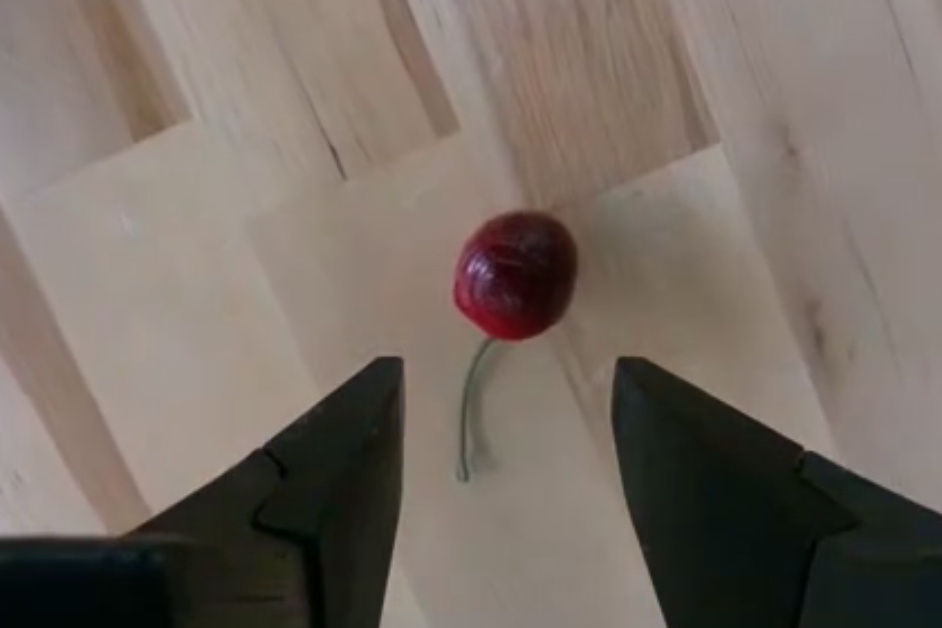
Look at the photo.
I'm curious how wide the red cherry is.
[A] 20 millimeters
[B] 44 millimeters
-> A
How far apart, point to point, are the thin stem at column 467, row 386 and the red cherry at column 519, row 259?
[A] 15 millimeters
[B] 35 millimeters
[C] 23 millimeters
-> B
